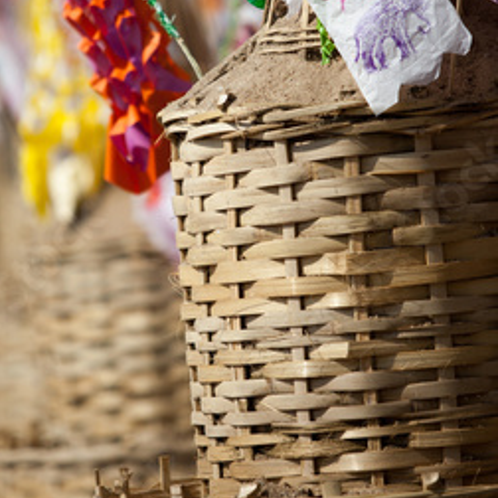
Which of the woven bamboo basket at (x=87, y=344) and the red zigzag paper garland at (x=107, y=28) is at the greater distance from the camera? The woven bamboo basket
